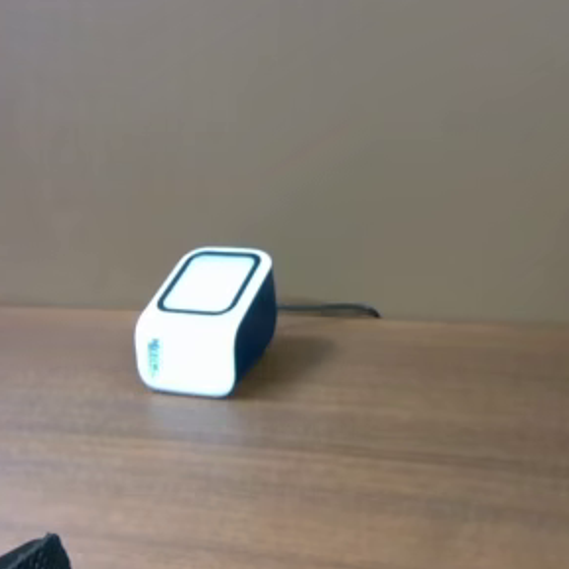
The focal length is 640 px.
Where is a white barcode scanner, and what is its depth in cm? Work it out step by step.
Pixel: (207, 319)
Opposite edges: (141, 318), (275, 325)
Size in the image = sqrt((275 - 141)**2 + (325 - 318)**2) = 134 px
True size ~ 11.0 cm
Depth = focal length * true size / size in the image = 640 * 11.0 / 134 = 52.5 cm
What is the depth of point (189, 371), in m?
0.51
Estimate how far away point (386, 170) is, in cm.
57.9
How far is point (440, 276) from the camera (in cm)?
61.7
